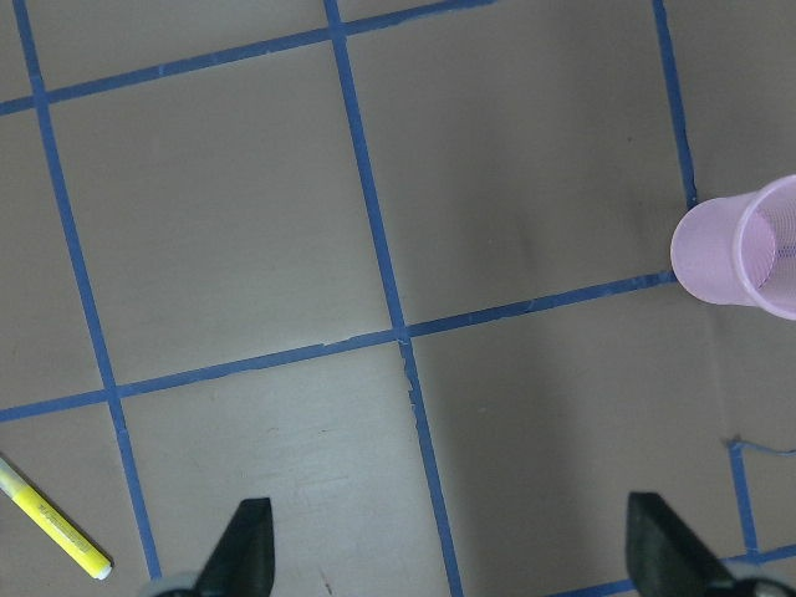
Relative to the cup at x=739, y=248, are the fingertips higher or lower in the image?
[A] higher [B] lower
[B]
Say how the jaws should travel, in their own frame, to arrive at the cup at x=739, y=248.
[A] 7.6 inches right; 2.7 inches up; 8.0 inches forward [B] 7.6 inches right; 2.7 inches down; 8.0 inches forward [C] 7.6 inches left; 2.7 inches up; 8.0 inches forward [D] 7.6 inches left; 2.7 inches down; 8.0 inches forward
[A]
